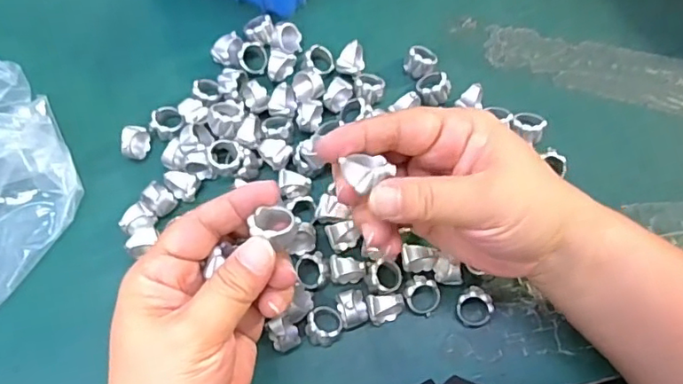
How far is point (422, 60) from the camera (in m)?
0.365
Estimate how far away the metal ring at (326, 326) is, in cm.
32.4
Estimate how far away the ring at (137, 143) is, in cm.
36.2
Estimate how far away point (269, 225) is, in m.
0.243
